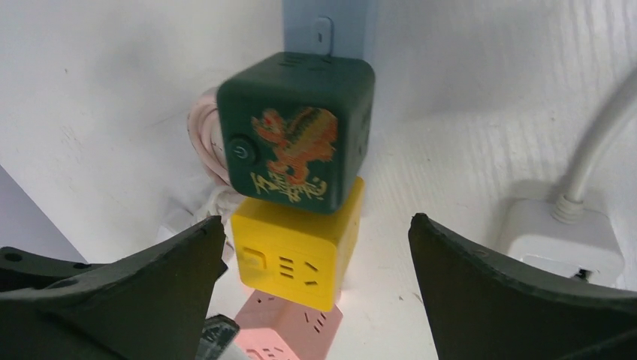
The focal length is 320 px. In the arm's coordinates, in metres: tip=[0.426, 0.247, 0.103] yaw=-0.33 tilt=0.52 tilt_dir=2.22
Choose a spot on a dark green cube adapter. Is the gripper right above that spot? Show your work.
Dark green cube adapter: at (295, 101)
Going straight down, the gripper lands at: (370, 144)
Offset right in the picture ~ -0.006 m
Offset up in the picture ~ 0.057 m
Picture right, in the arm's axes = (cos(yaw), sin(yaw)) = (cos(-0.33), sin(-0.33)) = (0.946, -0.324)
Picture up, in the arm's axes = (-sin(yaw), cos(yaw)) = (0.324, 0.946)
Move = offset right * picture right + offset up * picture up = -0.006 * (0.946, -0.324) + 0.057 * (0.324, 0.946) = (0.013, 0.056) m
Target = tip + move = (0.426, 0.247) + (0.013, 0.056) = (0.439, 0.303) m
Distance to move = sqrt(0.013**2 + 0.056**2) = 0.057 m
Lined up (within 0.02 m)? 0.057 >= 0.02, so no
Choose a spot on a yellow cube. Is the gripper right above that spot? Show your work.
Yellow cube: at (295, 244)
Going straight down, the gripper lands at: (370, 144)
Offset right in the picture ~ -0.010 m
Offset up in the picture ~ -0.017 m
Picture right, in the arm's axes = (cos(yaw), sin(yaw)) = (cos(-0.33), sin(-0.33)) = (0.946, -0.324)
Picture up, in the arm's axes = (-sin(yaw), cos(yaw)) = (0.324, 0.946)
Move = offset right * picture right + offset up * picture up = -0.010 * (0.946, -0.324) + (-0.017) * (0.324, 0.946) = (-0.015, -0.013) m
Target = tip + move = (0.426, 0.247) + (-0.015, -0.013) = (0.411, 0.234) m
Distance to move = sqrt((-0.015)**2 + (-0.013)**2) = 0.01985 m
Lined up (within 0.02 m)? 0.01985 < 0.02, so yes
